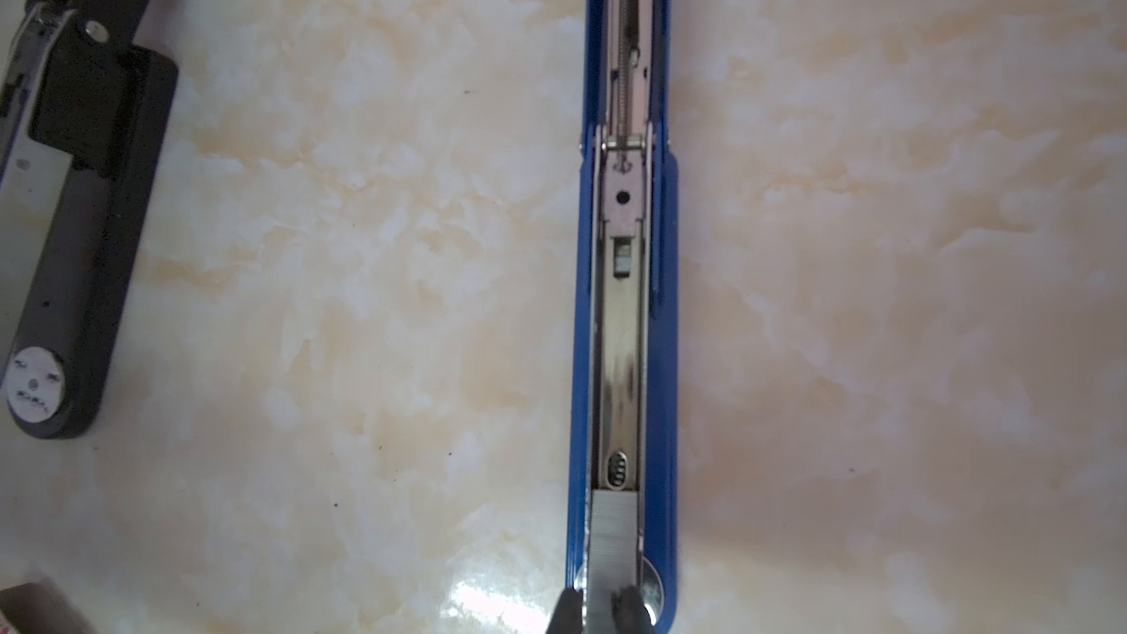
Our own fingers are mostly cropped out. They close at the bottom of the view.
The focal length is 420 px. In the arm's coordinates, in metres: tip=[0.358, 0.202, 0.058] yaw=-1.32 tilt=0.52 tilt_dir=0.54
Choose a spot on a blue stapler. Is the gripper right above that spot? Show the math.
Blue stapler: at (623, 374)
Where the gripper would land: (602, 582)
Error right in the picture ≈ 0.005 m
Error up in the picture ≈ 0.050 m
Picture right, in the arm's axes = (cos(yaw), sin(yaw)) = (cos(-1.32), sin(-1.32)) = (0.248, -0.969)
Picture up, in the arm's axes = (-sin(yaw), cos(yaw)) = (0.969, 0.248)
Move = error right × picture right + error up × picture up = 0.005 × (0.248, -0.969) + 0.050 × (0.969, 0.248) = (0.050, 0.008) m
Target = tip + move = (0.358, 0.202) + (0.050, 0.008) = (0.408, 0.210) m
Length of the move = √(0.050² + 0.008²) = 0.051 m
Lined up (within 0.02 m)? 0.051 ≥ 0.02, so no
